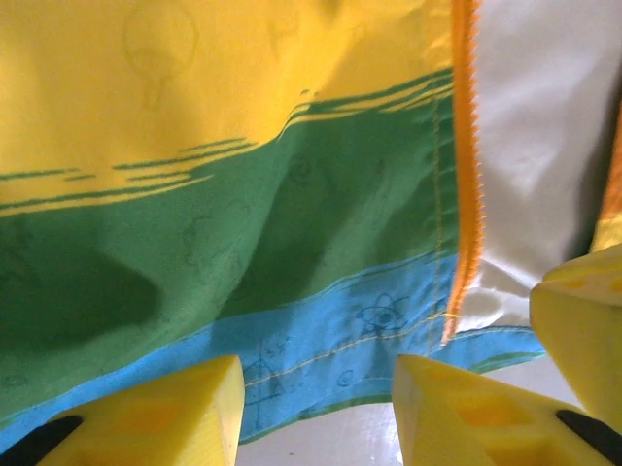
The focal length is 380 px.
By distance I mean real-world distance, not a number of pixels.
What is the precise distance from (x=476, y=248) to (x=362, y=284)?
0.046 metres

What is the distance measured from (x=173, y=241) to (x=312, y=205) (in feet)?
0.122

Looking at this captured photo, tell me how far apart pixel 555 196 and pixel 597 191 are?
0.082ft

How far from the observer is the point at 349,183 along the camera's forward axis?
0.350ft

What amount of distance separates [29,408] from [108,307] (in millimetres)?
32

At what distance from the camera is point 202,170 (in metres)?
0.088

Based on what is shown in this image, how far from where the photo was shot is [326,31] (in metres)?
0.093

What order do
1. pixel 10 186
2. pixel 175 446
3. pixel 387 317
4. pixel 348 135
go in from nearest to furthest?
pixel 175 446 < pixel 10 186 < pixel 348 135 < pixel 387 317

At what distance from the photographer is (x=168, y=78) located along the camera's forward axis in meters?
0.081

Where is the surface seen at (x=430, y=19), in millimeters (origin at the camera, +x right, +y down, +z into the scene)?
(32, -58, 103)

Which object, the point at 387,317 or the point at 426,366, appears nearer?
the point at 426,366

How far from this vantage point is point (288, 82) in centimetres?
9.2

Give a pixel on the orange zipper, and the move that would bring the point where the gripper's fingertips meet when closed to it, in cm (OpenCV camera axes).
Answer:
(468, 175), offset (4.9, -5.3, 3.0)

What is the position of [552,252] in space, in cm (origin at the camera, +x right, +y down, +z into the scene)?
(9.9, 0.8, 15.6)

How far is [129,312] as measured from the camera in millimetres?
91

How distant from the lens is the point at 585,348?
9.0 cm

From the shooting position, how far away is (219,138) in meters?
0.087
